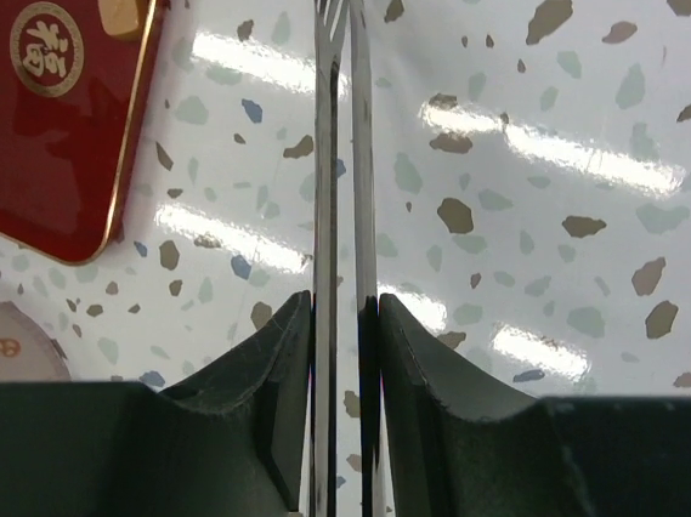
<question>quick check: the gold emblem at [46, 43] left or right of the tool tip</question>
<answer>Easy: left.</answer>
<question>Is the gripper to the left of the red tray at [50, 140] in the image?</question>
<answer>no</answer>
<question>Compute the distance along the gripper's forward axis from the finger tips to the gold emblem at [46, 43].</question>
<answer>20.0 cm or so.</answer>
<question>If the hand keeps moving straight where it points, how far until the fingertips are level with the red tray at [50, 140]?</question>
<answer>Approximately 16.4 cm.</answer>
